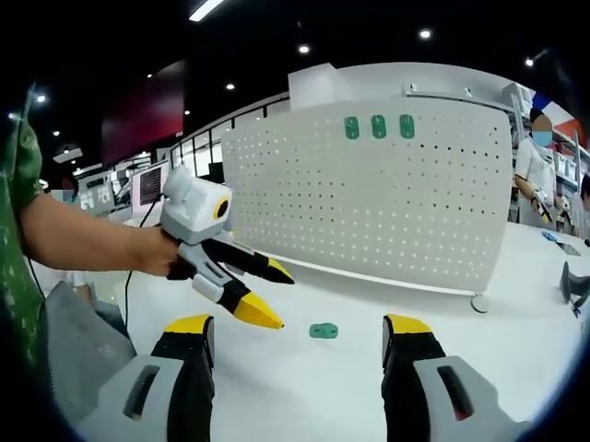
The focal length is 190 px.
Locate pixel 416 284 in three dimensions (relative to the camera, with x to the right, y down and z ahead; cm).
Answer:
(24.7, 11.8, 34.3)

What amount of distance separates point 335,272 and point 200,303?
312 millimetres

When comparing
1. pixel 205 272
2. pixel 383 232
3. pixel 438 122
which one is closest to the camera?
pixel 205 272

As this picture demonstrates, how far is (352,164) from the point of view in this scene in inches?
13.59

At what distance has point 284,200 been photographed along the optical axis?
1.507 ft

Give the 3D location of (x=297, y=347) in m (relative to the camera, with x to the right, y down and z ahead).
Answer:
(-0.001, 0.179, 0.252)

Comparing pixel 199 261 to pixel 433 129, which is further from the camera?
pixel 433 129

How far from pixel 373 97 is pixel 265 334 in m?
2.922

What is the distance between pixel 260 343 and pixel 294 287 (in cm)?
16.0

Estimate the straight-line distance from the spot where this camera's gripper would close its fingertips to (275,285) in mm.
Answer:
301

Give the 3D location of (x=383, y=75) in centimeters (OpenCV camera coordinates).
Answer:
(119.1, -213.3, 191.5)

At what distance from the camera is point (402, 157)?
291mm

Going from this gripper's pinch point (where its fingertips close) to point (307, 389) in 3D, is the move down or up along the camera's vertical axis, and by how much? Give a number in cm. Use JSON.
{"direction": "down", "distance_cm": 14.6}

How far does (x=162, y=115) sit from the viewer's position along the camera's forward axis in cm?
52.1

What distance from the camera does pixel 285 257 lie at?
517 mm

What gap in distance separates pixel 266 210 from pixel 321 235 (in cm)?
16.0

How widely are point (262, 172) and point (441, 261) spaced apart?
45.2 centimetres

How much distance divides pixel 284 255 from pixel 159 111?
732mm

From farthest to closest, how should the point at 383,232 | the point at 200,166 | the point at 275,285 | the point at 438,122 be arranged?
the point at 200,166, the point at 275,285, the point at 383,232, the point at 438,122

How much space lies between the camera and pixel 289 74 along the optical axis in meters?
2.391

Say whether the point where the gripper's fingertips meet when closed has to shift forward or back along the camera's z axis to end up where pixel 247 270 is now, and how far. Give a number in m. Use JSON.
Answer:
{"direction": "forward", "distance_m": 0.129}

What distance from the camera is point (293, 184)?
431mm

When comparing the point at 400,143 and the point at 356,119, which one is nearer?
the point at 400,143

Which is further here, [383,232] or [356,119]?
[383,232]

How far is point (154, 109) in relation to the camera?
0.510 meters

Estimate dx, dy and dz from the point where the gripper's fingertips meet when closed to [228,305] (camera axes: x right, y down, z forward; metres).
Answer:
(-0.076, 0.016, 0.035)

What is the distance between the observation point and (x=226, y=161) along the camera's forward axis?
531 mm
